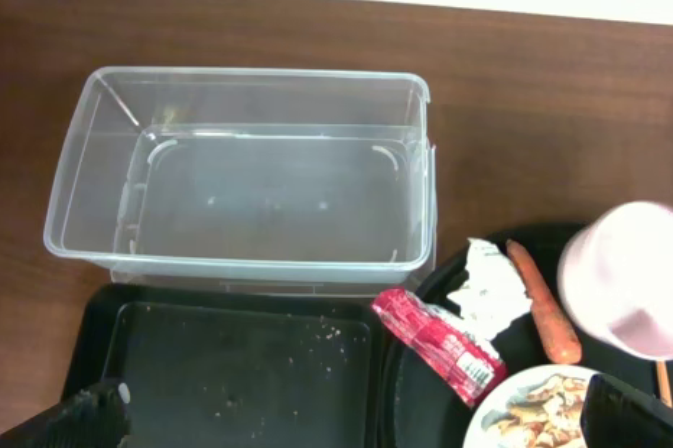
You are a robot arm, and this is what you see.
The red foil wrapper: left or right of the hand?

right

Along the approach direction, how far must the gripper still advance to reach the white tissue? A rough figure will do.

around 30cm

Tool tip moves 10cm along its heading. Still short of the red foil wrapper afterwards?

yes

Left or right of the gripper: the white tissue?

right

